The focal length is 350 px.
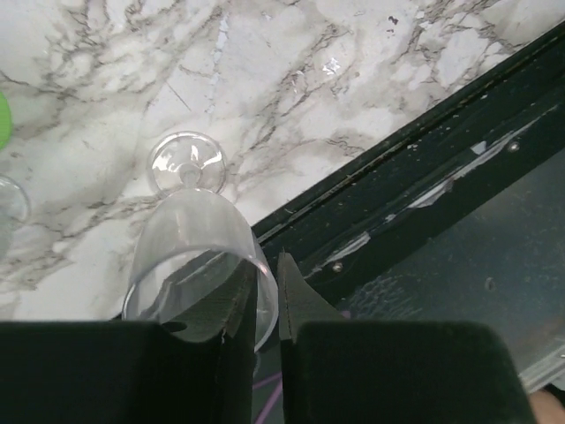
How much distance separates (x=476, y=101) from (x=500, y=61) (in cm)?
4.2

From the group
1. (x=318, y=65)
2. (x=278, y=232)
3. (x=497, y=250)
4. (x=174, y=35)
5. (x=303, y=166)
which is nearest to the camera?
(x=174, y=35)

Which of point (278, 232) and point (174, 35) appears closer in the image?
point (174, 35)

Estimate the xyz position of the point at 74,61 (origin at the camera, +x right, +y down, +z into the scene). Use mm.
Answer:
(-156, -115, 253)

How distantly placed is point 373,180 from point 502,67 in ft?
0.562

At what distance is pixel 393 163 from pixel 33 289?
1.210 feet

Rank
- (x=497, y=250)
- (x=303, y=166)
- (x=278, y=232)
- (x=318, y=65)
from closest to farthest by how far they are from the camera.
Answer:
1. (x=318, y=65)
2. (x=303, y=166)
3. (x=278, y=232)
4. (x=497, y=250)

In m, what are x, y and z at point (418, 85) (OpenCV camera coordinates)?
(0.129, -0.126, 0.331)

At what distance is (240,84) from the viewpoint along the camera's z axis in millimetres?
290

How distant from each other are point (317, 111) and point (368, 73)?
0.190 ft

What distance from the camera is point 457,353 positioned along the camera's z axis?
3.2 cm

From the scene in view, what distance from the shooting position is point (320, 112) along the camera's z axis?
12.50 inches

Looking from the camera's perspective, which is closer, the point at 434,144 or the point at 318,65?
the point at 318,65

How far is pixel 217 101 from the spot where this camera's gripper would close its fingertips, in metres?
0.190

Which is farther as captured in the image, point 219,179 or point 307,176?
point 307,176

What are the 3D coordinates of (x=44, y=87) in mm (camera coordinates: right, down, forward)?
(-180, -96, 255)

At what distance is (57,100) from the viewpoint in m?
0.261

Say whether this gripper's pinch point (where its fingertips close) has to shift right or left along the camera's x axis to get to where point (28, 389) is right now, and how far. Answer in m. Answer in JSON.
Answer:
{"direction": "left", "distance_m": 0.016}

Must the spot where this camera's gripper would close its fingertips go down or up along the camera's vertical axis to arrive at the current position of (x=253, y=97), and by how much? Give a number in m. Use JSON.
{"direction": "up", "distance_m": 0.121}

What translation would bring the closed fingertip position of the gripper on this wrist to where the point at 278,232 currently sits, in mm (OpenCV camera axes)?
(0, -2, 209)

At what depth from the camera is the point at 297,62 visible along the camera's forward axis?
0.294 meters

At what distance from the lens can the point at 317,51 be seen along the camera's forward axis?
0.967 feet

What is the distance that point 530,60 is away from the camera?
0.351 m

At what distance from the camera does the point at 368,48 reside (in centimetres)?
30.4

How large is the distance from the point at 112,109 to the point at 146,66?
44 millimetres

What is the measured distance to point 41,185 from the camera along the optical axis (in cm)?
28.3

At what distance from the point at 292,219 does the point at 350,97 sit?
13.0 cm
